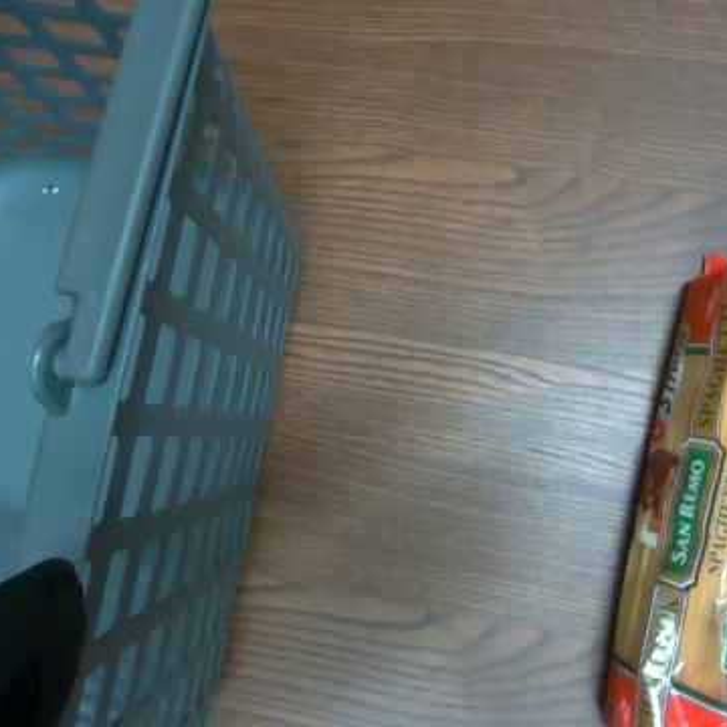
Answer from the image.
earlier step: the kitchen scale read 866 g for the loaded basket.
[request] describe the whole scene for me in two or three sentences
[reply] a grey-blue basket with slotted sides and a folded-down handle takes up the left side, on a brown wood-grain surface. a red and golden pack of spaghetti lies at the right edge, partly cut off. something black pokes in at the lower left, probably part of the gripper.
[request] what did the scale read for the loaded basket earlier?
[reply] it read 866 g.
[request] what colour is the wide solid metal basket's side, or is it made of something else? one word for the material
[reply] plastic
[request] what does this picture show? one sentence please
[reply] a grey-blue plastic basket and a pack of san remo spaghetti sit on a brown wood-grain surface.
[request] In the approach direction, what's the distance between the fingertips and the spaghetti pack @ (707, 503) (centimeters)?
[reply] 20.5 cm
